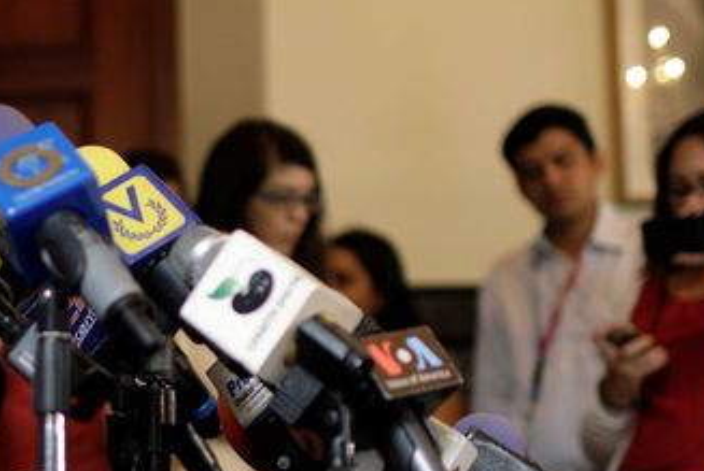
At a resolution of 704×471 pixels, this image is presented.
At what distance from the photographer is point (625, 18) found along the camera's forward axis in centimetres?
420

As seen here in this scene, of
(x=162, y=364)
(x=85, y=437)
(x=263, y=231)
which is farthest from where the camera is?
(x=263, y=231)

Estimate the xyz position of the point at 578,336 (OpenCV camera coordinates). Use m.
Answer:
(0.48, 0.22, 3.23)

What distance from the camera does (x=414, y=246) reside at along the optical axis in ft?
13.6

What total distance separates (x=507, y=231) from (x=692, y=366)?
1593 millimetres

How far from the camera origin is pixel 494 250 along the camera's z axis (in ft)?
13.6

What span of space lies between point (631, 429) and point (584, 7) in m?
1.89

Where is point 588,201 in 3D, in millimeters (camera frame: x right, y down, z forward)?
(521, -73, 3365)

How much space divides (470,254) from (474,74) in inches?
20.0

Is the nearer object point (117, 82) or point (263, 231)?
point (263, 231)

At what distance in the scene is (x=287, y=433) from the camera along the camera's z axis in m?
1.19

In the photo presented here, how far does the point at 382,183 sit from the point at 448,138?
0.22 metres

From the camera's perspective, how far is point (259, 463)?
1276 mm

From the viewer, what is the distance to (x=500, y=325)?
3343 millimetres

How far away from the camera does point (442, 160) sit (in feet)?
13.7

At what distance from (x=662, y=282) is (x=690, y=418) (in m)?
0.28

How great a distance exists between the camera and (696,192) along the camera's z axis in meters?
2.70

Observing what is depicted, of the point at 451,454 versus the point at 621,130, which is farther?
the point at 621,130

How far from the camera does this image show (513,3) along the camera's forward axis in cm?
425

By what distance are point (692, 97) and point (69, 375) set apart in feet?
11.2

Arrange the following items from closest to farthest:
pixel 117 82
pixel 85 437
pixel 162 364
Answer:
pixel 162 364, pixel 85 437, pixel 117 82

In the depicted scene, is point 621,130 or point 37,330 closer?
point 37,330

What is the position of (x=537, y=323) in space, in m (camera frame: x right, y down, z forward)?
(0.41, 0.20, 3.31)
